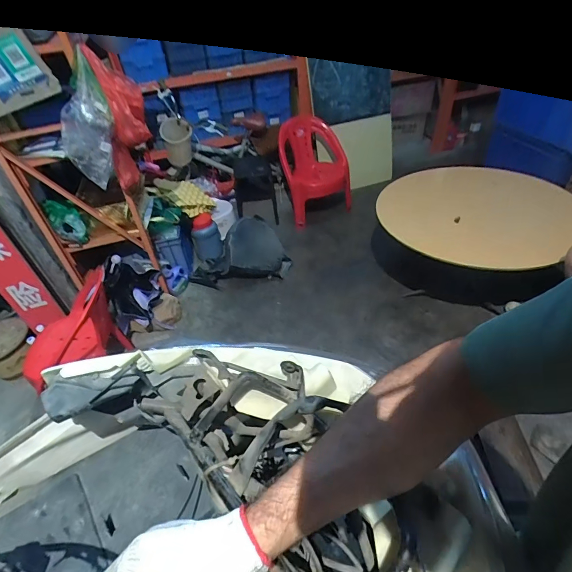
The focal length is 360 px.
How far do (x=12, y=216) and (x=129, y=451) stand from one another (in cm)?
156.2

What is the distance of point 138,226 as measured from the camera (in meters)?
1.89

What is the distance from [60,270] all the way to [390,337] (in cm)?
175.5

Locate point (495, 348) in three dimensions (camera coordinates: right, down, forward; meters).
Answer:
(0.174, 0.052, 0.299)

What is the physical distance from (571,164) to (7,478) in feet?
8.47

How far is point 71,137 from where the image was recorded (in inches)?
57.31

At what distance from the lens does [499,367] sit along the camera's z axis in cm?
29.0

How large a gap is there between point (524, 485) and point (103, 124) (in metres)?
2.01

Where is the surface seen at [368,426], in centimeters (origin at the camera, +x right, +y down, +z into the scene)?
(7.0, 12.0, 30.6)

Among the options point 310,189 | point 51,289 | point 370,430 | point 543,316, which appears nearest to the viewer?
point 543,316

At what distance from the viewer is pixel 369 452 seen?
0.30 metres

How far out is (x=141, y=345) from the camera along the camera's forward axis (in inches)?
78.78

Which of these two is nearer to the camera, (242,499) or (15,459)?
(242,499)

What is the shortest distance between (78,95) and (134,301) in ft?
3.28

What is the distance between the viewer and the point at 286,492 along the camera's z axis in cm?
28.4

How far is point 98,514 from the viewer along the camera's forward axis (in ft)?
1.53

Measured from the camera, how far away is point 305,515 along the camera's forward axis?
281 mm

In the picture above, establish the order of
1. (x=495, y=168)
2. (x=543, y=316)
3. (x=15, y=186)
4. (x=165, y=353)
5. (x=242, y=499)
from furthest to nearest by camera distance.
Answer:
(x=495, y=168) > (x=15, y=186) > (x=165, y=353) > (x=242, y=499) > (x=543, y=316)

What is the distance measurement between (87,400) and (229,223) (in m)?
2.49

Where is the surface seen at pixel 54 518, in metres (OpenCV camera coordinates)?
(-0.295, 0.296, 0.458)

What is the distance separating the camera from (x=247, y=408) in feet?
1.39

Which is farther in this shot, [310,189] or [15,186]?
[310,189]

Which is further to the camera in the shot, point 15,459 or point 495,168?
point 495,168
